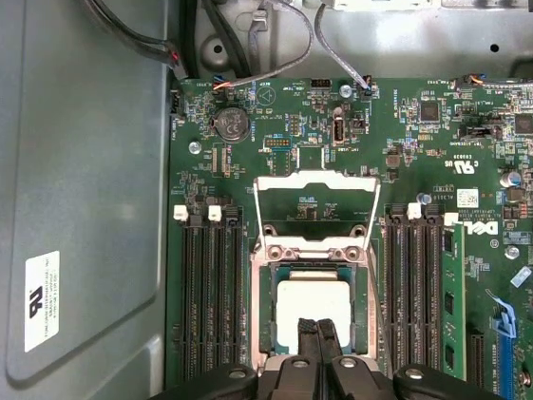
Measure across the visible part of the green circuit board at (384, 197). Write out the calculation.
Real size: about 17.5 cm
Edges: (380, 365), (387, 79)
Size in the image = sqrt((387 - 380)^2 + (365 - 79)^2) = 286 px
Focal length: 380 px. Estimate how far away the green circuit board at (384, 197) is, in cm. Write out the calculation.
Distance = focal length * real size / size in the image = 380 * 17.5 / 286 = 23.3 cm
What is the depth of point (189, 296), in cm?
23.0
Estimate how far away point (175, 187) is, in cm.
23.6
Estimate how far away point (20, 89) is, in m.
0.117
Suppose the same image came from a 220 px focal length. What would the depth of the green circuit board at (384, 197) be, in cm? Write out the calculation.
Distance = focal length * real size / size in the image = 220 * 17.5 / 286 = 13.5 cm
